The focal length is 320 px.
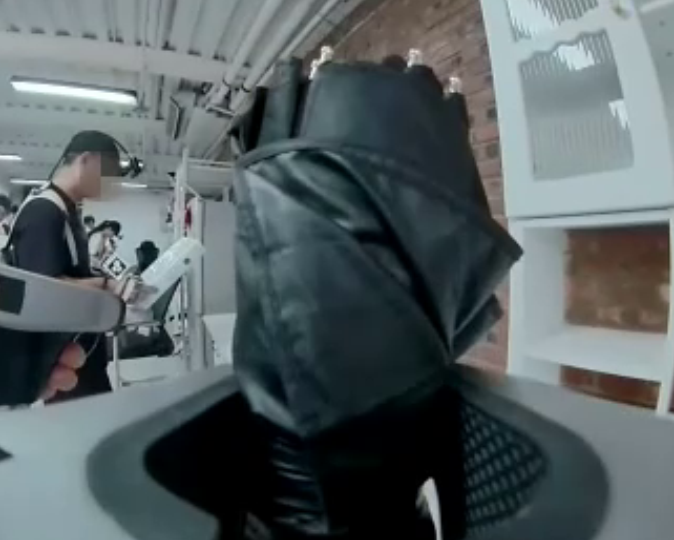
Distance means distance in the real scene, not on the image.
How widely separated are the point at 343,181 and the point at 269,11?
6.203 ft

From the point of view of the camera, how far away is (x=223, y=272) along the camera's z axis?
2190 mm

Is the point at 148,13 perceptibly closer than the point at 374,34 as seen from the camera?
No

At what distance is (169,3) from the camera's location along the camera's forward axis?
5.228 feet

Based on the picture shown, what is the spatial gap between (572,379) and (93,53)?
3484mm

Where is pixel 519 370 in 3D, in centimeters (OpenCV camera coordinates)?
(34.9, 20.6, 56.2)

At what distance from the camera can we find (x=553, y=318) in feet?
2.094

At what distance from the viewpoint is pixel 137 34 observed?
6.211 feet

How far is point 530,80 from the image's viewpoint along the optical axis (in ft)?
1.498

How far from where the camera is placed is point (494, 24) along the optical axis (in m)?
0.483

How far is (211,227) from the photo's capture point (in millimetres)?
2138

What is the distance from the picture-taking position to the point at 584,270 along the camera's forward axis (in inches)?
26.36

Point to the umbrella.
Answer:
[360, 312]

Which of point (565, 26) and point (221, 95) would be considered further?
point (221, 95)

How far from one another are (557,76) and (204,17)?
248.6 cm

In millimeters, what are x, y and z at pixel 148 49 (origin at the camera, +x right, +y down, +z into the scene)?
(-1641, -1782, 2041)

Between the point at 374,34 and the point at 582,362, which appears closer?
the point at 582,362

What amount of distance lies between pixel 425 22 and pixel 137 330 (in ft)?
8.062
